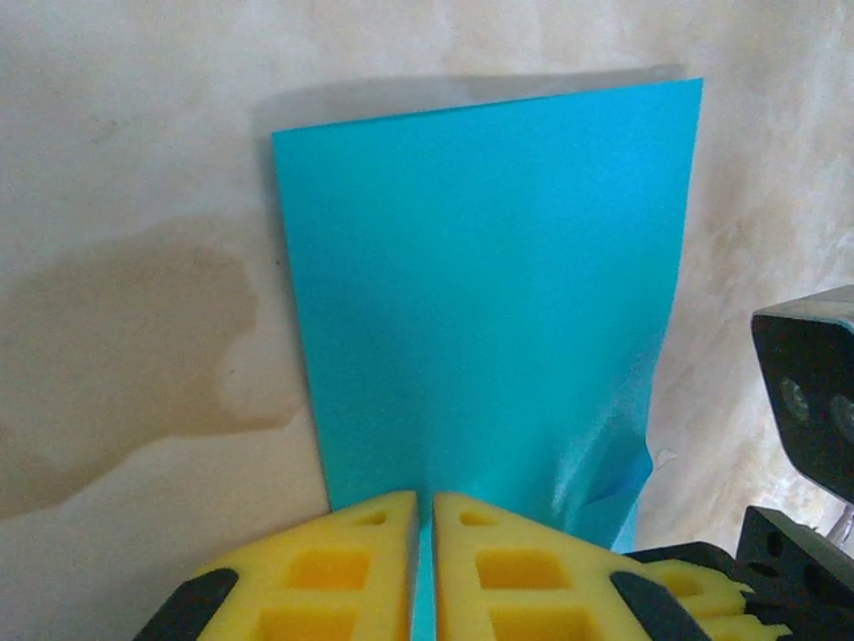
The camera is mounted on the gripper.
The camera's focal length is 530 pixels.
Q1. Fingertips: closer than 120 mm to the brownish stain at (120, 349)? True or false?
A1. True.

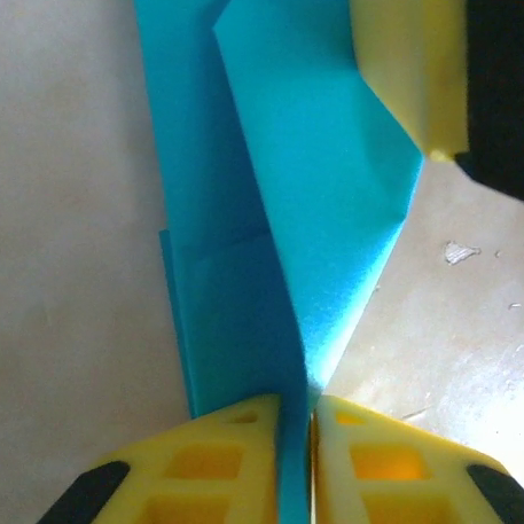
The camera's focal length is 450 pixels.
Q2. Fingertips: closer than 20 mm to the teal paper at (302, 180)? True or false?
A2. False.

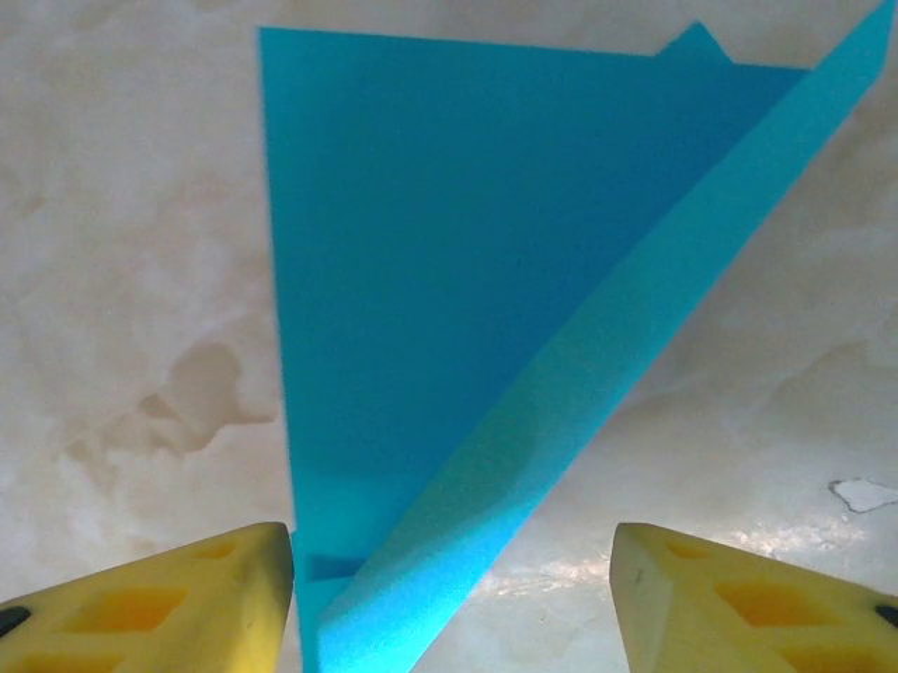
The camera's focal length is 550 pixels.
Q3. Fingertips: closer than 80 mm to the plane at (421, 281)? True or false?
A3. True.

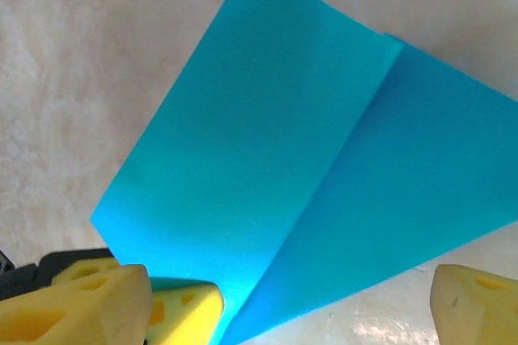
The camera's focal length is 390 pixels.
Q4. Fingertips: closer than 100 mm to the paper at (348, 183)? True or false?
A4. True.

